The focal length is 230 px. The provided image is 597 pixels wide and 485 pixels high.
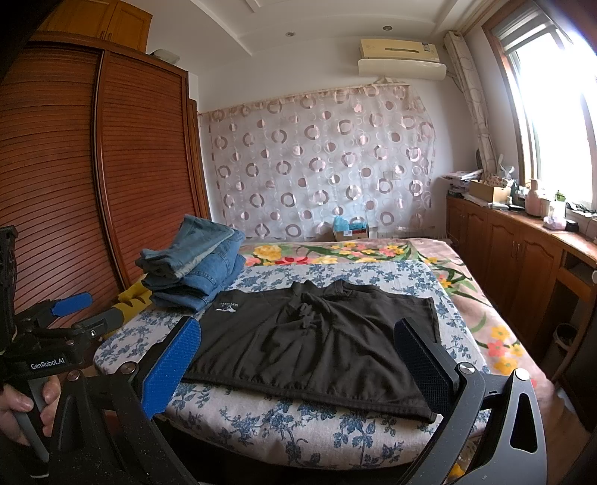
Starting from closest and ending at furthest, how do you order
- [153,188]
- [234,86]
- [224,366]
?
1. [224,366]
2. [153,188]
3. [234,86]

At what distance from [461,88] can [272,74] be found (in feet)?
5.985

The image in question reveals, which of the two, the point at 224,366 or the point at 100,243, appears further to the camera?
the point at 100,243

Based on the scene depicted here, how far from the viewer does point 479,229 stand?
1.315m

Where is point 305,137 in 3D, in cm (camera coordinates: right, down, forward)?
(9.6, -108.6, 192.2)

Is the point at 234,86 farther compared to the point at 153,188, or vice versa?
the point at 234,86

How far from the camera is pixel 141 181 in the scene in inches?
39.49

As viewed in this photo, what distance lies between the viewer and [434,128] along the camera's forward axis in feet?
5.238

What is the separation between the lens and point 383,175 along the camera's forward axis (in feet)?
6.172

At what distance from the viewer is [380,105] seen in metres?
1.656

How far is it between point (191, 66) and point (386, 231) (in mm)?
2774

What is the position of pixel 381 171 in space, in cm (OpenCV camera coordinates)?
(76.0, -75.8, 187.1)

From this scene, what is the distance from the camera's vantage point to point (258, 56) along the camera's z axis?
1.706 m

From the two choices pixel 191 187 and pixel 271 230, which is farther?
pixel 271 230

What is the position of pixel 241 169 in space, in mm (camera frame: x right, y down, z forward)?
(-515, -864, 2156)

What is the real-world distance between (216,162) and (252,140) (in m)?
0.435

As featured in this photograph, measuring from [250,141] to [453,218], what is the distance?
197.4 cm

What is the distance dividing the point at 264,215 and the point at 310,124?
38.40 inches

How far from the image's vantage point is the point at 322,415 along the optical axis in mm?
195

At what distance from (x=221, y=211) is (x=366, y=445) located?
2454 mm

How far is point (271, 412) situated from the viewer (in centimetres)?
20.3

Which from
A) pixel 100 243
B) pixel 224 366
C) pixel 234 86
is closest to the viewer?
pixel 224 366

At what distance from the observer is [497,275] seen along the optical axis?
1.097 metres
